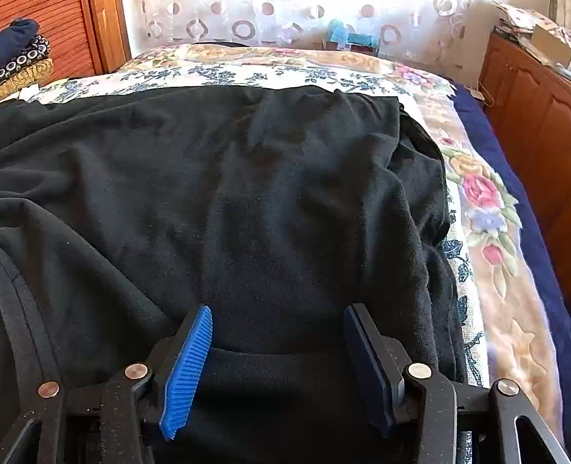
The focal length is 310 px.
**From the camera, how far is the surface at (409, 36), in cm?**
The camera is 152.6 cm from the surface at (409, 36).

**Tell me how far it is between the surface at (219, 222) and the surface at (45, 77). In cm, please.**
approx 48.2 cm

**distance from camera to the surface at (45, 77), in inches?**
It's roughly 14.1 in from the lens.

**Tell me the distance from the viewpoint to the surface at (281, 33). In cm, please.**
171.4 cm.

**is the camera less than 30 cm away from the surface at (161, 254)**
yes

